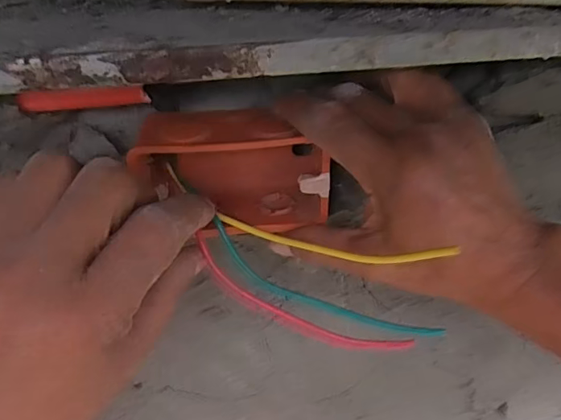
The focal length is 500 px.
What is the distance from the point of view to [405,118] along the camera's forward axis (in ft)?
0.804

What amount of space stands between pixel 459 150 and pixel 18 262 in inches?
7.79

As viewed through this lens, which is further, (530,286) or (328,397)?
(328,397)

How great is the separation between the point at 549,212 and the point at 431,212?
0.489 feet

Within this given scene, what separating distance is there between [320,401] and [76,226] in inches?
11.23

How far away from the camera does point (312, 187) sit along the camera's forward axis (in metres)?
0.273

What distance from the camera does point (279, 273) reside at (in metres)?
0.331

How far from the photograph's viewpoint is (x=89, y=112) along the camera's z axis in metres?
0.322

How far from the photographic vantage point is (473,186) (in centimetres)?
24.4

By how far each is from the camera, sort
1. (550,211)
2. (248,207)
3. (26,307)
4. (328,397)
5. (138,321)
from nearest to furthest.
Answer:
1. (26,307)
2. (138,321)
3. (248,207)
4. (550,211)
5. (328,397)

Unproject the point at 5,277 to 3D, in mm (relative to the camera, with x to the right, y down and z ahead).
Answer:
(-99, 24, 189)

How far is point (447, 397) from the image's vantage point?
0.421m

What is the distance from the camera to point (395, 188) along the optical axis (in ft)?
0.768

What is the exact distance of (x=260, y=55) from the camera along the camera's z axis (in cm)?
22.8

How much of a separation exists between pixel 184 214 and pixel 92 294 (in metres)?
0.050

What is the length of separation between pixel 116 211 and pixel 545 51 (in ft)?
0.708

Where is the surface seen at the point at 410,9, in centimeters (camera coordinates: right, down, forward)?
(7.1, -10.9, 26.7)

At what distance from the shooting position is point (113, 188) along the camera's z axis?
205mm

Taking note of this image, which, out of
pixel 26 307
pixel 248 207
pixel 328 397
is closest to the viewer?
pixel 26 307

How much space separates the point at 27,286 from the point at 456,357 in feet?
1.059

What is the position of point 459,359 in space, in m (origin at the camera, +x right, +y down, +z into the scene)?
(0.144, 0.120, 0.394)

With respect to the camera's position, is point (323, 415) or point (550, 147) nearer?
point (550, 147)

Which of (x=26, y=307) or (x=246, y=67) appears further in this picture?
(x=246, y=67)
